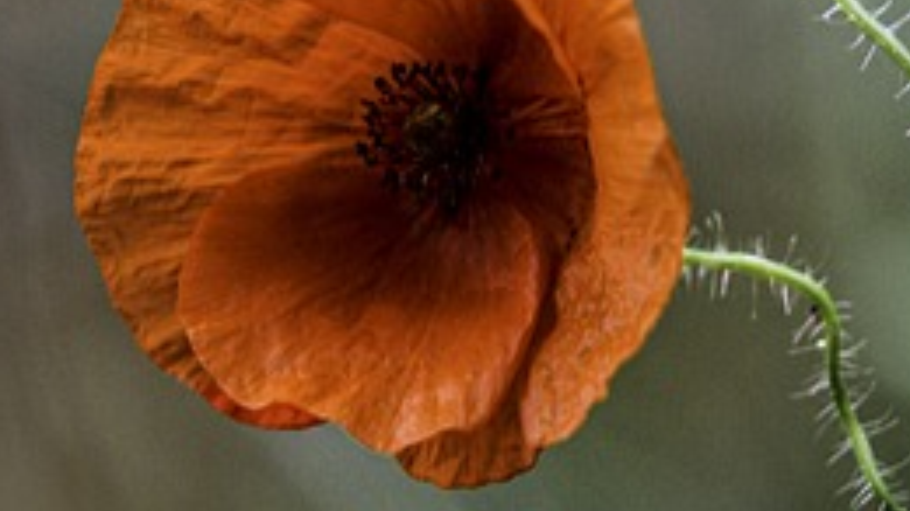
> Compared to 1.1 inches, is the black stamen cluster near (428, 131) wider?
No.
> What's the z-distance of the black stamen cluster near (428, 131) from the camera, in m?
0.297 meters.
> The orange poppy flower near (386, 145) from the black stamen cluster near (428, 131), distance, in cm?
0.4 centimeters.
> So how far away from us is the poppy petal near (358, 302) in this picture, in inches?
11.5 inches.
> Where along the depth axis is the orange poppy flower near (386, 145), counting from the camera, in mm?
298 millimeters.
